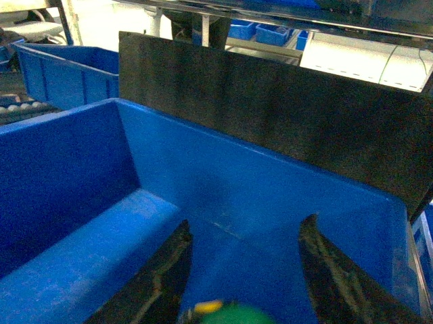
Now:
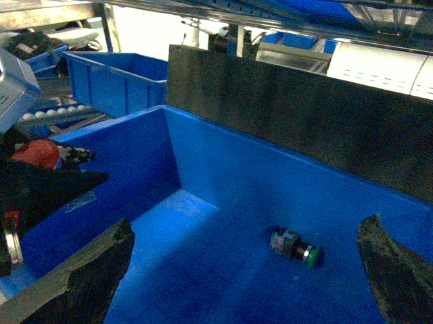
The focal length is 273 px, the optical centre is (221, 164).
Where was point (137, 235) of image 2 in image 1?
[88, 241]
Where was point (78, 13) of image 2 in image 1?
[31, 2]
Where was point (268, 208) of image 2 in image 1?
[230, 205]
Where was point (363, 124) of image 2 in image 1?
[321, 113]
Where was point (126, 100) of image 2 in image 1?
[85, 95]
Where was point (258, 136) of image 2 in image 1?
[215, 129]
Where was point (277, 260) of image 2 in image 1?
[239, 260]
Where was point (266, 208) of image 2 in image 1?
[227, 205]
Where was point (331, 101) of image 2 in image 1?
[288, 89]
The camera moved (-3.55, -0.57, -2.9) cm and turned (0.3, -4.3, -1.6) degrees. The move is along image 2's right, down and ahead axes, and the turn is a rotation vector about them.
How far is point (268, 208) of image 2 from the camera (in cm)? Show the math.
In image 1: (230, 205)
Lens distortion: small
Without the rotation = (230, 205) rotated by (-0.3, 4.3, 1.6) degrees = (249, 207)
Disparity in x = 249 − 268 = -19 px
Pixels from centre = 249 − 221 = 28 px
Depth = (focal length × move right − pixels from centre × move ahead) / disparity = (273 × (-3.55) − 28 × (-2.9)) / (-19) = (-969.15 − (-81.2)) / (-19) = -887.95 / (-19) = 46.7 cm
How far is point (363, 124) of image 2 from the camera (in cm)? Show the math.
In image 1: (321, 113)
Lens distortion: small
Without the rotation = (321, 113) rotated by (-0.3, 4.3, 1.6) degrees = (346, 116)
Disparity in x = 346 − 363 = -17 px
Pixels from centre = 346 − 221 = 125 px
Depth = (focal length × move right − pixels from centre × move ahead) / disparity = (273 × (-3.55) − 125 × (-2.9)) / (-17) = (-969.15 − (-362.5)) / (-17) = -606.65 / (-17) = 35.7 cm
